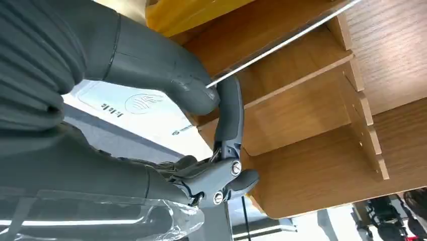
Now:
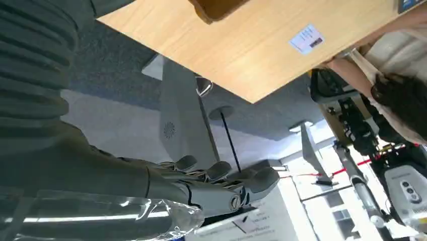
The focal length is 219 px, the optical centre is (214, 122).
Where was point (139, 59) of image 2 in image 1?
hidden
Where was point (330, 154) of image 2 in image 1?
[347, 222]
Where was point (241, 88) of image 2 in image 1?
hidden
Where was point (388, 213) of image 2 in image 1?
out of view
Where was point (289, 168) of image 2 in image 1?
[300, 230]
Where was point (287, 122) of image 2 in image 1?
hidden
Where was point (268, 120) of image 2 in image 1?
hidden
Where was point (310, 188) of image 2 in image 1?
out of view
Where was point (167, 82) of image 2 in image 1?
hidden
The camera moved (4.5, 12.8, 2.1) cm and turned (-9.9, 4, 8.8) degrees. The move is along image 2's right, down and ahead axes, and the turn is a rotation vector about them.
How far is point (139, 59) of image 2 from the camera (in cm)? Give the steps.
Same point in image 1: hidden, so can't triangulate
Estimated depth: about 133.1 cm
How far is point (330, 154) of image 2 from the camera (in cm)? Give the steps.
Same point in image 1: (347, 222)
Lens distortion: small
Without the rotation = (347, 222) rotated by (9.9, -4, -8.8) degrees = (330, 158)
Parallax in y = 158 - 154 = 4 px, too small to triangulate
Estimated depth: about 498.5 cm
